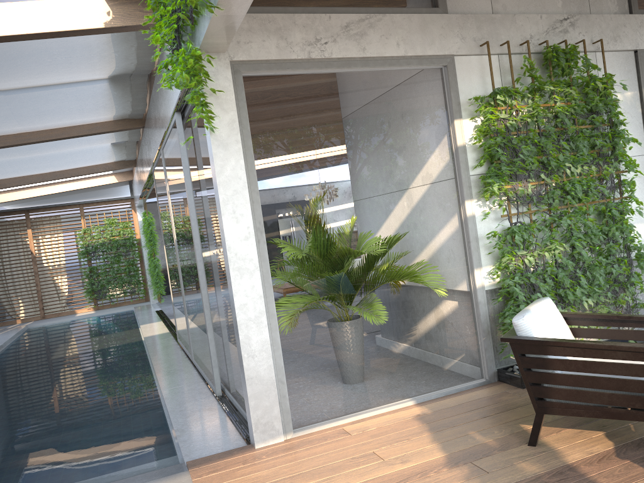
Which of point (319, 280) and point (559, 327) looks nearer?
point (559, 327)

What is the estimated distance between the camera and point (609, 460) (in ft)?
9.70

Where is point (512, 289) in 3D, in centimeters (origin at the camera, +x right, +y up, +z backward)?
(152, -38, -443)

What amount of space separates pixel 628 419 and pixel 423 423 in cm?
132

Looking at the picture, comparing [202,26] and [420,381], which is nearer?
[202,26]

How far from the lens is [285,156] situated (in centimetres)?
399

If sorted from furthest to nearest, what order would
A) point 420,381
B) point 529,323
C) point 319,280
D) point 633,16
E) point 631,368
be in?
point 633,16 > point 420,381 > point 319,280 > point 529,323 > point 631,368

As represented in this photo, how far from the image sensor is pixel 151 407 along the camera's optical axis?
18.0 feet

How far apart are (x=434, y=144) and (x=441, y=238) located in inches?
29.3

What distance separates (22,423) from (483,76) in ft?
17.9

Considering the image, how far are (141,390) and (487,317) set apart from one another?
3.89 metres

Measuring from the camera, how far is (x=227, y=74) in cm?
380

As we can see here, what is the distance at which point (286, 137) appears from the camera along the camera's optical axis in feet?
13.1

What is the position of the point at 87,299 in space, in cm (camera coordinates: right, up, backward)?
(-662, -162, -1571)

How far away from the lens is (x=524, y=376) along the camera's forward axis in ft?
10.6

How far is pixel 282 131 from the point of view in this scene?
399 centimetres

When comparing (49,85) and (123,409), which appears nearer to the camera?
(123,409)

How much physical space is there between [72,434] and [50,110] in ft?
14.3

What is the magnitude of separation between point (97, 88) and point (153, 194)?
35.0 ft

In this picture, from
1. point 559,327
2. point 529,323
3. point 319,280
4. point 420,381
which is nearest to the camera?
point 529,323

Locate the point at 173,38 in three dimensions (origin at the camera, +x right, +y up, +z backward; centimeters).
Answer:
(-102, 141, -386)

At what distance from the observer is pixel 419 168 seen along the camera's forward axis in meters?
4.37

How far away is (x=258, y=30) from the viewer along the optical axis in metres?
3.89
